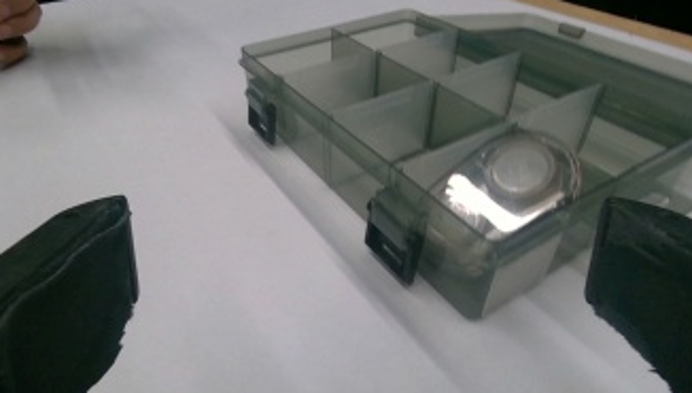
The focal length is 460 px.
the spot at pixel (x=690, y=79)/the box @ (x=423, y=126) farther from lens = the spot at pixel (x=690, y=79)
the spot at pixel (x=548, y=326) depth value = 17.1 centimetres
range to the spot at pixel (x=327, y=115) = 20.2 centimetres
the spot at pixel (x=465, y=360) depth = 15.9 centimetres
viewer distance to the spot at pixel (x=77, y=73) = 33.6 centimetres
